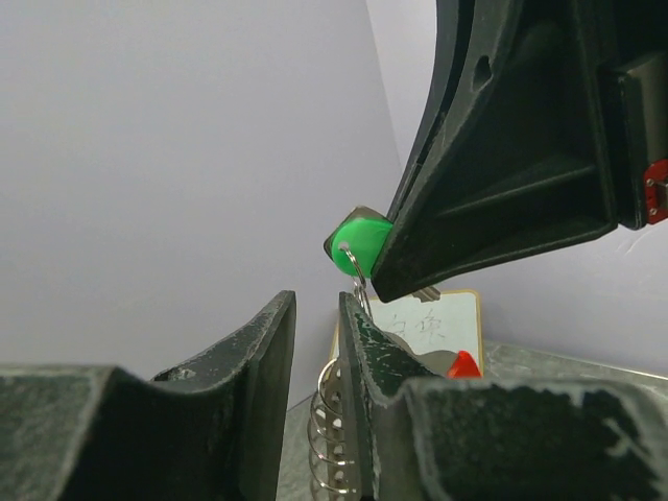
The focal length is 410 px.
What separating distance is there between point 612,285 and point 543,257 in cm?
12.3

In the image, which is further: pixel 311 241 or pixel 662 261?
pixel 311 241

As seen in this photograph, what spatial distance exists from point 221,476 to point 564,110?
12.6 cm

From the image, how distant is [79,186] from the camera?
0.600 m

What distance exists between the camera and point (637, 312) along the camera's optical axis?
682 mm

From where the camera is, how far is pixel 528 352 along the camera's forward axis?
79.4cm

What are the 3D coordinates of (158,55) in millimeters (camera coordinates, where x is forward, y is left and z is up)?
(652, 282, 319)

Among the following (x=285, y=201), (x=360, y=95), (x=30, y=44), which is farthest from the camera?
(x=360, y=95)

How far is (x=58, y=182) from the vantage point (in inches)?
23.03

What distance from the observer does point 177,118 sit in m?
0.679

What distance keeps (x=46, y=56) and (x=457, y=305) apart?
2.594ft

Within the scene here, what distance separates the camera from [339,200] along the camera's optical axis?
0.891m

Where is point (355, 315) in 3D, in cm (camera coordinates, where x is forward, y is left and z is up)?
(12.0, -0.7, -1.8)

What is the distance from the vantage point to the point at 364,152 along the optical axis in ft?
3.029

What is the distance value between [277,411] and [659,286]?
0.760 meters

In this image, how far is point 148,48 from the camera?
643 millimetres

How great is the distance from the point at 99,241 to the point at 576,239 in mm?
657

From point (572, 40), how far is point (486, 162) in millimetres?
38

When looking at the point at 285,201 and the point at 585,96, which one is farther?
the point at 285,201

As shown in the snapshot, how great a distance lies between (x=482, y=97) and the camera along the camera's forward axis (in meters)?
0.111

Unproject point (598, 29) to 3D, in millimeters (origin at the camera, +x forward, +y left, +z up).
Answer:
(101, -67, 56)

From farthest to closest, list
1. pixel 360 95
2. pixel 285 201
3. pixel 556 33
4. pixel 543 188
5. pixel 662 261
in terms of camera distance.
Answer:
pixel 360 95 → pixel 285 201 → pixel 662 261 → pixel 543 188 → pixel 556 33

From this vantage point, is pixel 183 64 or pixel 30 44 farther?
pixel 183 64
